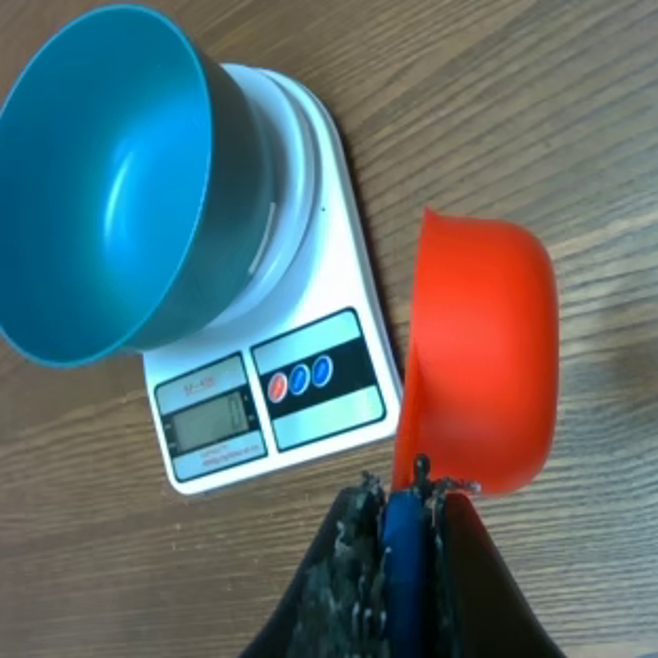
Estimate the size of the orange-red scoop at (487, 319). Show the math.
Physical size ~ 5.3 cm
Opposite edges: (470, 479), (498, 221)
Apparent size = sqrt((498 - 470)**2 + (479 - 221)**2) = 260 px
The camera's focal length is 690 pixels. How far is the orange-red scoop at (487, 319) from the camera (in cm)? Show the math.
Distance from the camera = focal length * physical size / apparent size = 690 * 5.3 / 260 = 14.1 cm
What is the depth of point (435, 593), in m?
0.07
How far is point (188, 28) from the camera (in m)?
0.45
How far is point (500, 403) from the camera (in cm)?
13.0
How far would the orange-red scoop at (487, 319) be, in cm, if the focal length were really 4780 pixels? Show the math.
Distance from the camera = focal length * physical size / apparent size = 4780 * 5.3 / 260 = 97.4 cm
